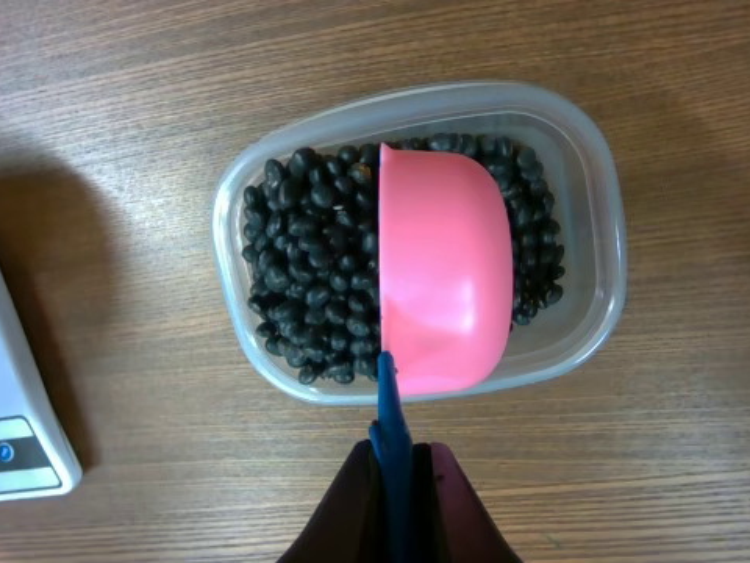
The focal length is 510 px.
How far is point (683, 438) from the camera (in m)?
0.278
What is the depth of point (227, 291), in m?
0.211
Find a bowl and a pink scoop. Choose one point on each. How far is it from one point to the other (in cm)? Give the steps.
Bowl: pixel (514, 110), depth ≈ 18.7 cm
Pink scoop: pixel (446, 258), depth ≈ 14.8 cm
Gap in the image plane ≈ 6.3 cm
Depth gap = 18.7 - 14.8 = 3.9 cm
Distance = sqrt(gap in the image plane^2 + depth gap^2) = sqrt(6.3^2 + 3.9^2) = 7.4 cm
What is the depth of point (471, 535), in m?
0.060
